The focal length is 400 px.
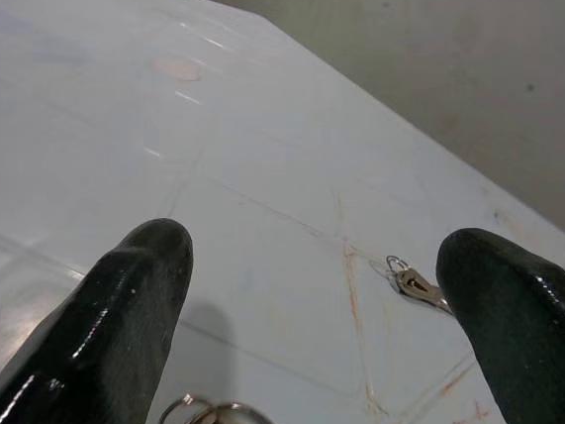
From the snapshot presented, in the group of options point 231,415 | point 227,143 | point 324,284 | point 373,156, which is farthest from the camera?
point 373,156

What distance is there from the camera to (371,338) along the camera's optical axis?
214 mm

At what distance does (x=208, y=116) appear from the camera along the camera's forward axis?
1.156ft

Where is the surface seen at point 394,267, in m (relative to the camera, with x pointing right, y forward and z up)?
(0.076, 0.271, -0.038)

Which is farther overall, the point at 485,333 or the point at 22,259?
the point at 22,259

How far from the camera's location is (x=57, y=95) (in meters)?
0.287

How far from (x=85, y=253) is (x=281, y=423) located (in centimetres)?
11.6

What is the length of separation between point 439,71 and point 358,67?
0.182 metres

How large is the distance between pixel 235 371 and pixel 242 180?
15.2cm

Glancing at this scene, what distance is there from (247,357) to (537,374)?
0.423 feet

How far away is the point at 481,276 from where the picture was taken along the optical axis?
0.086 m

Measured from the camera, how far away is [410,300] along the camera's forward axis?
25.0 cm

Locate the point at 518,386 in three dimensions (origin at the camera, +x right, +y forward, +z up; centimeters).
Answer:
(4.4, 7.3, -3.2)

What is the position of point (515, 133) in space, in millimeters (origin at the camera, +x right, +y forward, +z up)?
(509, 860, 172)

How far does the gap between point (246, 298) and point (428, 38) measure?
0.854 m

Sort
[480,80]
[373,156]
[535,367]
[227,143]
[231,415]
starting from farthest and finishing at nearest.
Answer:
[480,80]
[373,156]
[227,143]
[231,415]
[535,367]

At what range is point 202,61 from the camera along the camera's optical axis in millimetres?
460

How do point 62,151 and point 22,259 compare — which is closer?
point 22,259

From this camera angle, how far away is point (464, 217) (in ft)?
1.270

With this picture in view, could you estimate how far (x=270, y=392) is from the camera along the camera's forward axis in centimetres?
16.7

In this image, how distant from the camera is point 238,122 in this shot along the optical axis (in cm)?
36.7

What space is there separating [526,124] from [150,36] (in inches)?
31.12

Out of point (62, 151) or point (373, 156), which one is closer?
point (62, 151)
